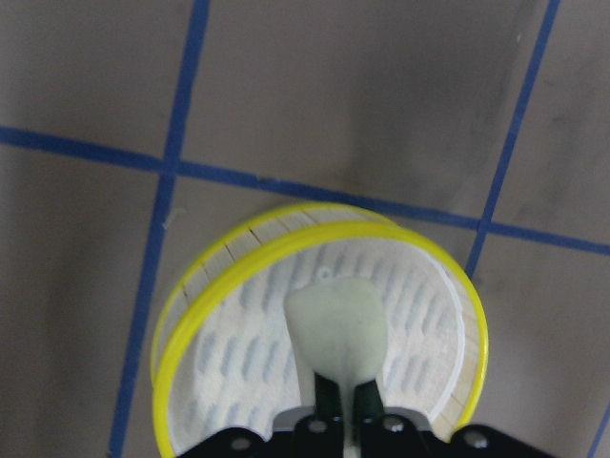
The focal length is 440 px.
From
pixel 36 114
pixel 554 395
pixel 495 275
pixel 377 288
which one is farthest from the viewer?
pixel 554 395

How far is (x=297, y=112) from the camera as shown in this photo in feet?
0.935

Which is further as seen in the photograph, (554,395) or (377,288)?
(554,395)

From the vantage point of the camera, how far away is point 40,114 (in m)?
0.242

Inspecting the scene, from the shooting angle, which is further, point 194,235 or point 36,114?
point 194,235

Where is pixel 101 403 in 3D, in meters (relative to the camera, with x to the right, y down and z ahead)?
(-0.139, 0.117, 0.294)

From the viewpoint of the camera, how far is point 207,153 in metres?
0.274

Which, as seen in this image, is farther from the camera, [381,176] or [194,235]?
[381,176]

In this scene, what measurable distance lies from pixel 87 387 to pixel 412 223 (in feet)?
0.826

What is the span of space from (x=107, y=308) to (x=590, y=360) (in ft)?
1.451

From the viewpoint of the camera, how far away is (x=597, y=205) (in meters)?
0.385

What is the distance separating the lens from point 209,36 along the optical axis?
25.8 centimetres

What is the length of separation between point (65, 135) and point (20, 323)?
0.118 metres

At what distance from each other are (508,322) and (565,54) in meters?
0.222

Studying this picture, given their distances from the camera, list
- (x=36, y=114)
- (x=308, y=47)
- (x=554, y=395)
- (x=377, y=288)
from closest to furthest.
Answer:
(x=36, y=114)
(x=308, y=47)
(x=377, y=288)
(x=554, y=395)

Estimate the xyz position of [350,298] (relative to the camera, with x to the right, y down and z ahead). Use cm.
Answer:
(1.5, 2.5, 16.0)

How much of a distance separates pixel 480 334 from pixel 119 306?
9.51 inches

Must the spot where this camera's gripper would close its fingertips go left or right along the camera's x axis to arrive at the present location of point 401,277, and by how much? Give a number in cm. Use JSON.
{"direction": "right", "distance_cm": 5.1}

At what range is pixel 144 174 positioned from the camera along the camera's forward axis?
0.266 m

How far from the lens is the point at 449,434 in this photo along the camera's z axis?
1.002ft

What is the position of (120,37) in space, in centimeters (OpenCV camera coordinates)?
(-10.5, -10.6, 24.5)

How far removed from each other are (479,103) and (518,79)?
37 millimetres

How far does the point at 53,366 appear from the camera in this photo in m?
0.279

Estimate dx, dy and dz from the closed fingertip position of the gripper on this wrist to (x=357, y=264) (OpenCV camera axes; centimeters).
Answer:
(2.0, -3.5, 12.8)

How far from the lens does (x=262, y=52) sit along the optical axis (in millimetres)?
269

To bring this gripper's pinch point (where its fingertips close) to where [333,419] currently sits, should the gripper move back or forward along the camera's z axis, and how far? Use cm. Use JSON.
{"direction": "back", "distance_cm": 4.2}

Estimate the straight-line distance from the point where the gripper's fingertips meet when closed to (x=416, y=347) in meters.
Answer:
0.171
